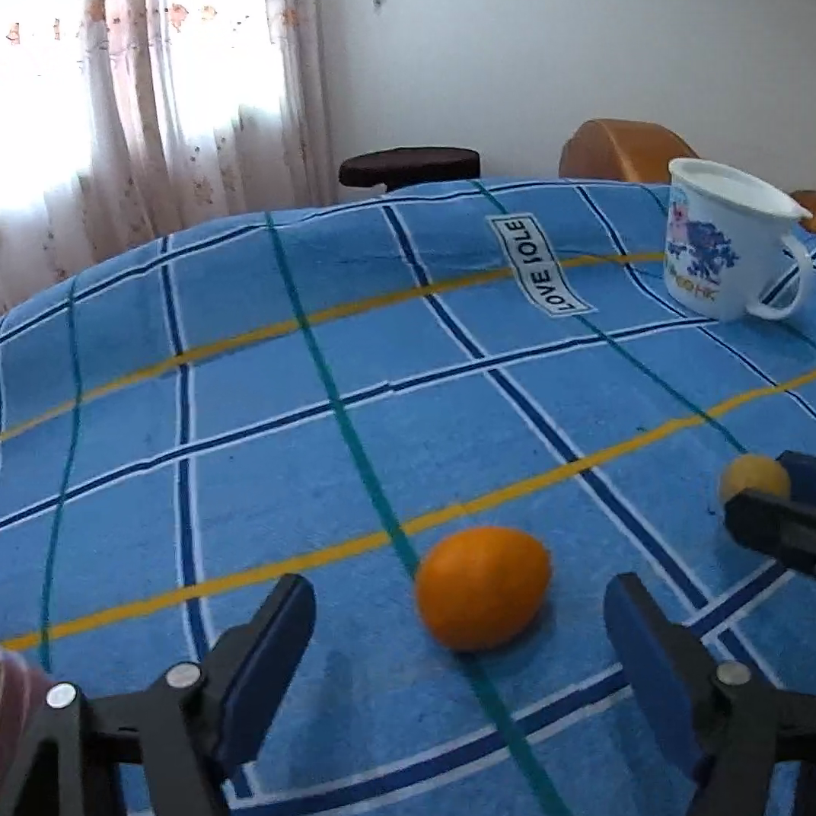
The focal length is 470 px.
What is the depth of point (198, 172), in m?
1.141
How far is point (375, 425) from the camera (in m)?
0.200
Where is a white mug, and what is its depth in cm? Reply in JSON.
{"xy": [728, 224], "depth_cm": 22.4}
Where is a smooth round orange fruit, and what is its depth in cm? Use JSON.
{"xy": [482, 582], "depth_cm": 12.0}
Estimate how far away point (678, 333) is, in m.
0.259
